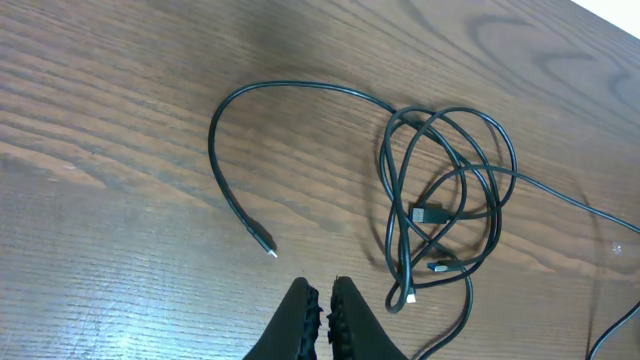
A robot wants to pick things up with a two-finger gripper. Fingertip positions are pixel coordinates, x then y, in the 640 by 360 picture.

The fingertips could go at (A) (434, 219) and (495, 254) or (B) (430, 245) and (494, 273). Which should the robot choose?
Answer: A

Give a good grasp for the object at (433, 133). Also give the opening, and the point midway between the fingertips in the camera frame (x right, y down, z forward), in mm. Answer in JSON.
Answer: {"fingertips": [[447, 199], [502, 239]], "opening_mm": 80, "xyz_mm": [154, 40, 326]}

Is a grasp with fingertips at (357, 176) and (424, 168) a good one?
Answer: Yes

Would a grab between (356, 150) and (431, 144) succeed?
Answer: Yes

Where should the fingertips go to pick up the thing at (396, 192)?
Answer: [[360, 138], [413, 181]]

